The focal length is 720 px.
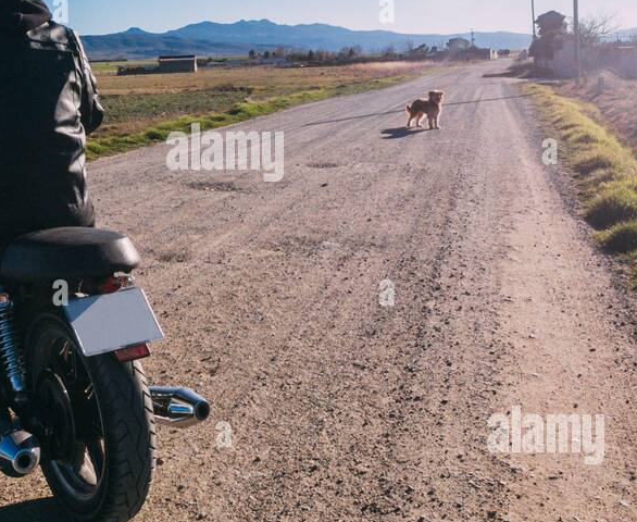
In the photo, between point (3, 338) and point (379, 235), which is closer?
point (3, 338)

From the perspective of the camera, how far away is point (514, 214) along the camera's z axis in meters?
9.14

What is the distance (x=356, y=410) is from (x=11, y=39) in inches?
102

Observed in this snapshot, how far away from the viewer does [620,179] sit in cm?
1062

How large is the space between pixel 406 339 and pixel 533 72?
175 feet

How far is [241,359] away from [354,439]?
3.86 ft

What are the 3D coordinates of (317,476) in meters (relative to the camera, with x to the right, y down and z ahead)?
(-0.02, 0.98, 3.39)

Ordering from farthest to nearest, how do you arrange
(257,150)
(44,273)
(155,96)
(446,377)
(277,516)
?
1. (155,96)
2. (257,150)
3. (446,377)
4. (277,516)
5. (44,273)

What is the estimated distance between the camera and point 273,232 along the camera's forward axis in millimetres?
7899

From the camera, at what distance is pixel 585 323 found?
5612 millimetres

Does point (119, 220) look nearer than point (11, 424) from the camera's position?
No

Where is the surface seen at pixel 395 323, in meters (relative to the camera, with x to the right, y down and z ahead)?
(0.53, 0.44, 5.38)

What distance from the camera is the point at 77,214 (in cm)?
301

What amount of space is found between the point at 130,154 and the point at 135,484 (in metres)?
12.4

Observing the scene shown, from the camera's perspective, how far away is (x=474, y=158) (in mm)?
13665

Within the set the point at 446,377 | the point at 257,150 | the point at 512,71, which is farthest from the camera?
the point at 512,71

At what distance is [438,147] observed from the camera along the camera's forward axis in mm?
15227

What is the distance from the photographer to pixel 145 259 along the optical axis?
6745mm

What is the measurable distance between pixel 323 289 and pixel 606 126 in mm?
15306

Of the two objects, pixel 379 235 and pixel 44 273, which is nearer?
pixel 44 273

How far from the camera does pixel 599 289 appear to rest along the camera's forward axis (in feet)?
21.1

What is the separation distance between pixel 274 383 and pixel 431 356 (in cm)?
111

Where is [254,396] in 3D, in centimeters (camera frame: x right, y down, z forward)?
(-38, 77, 417)
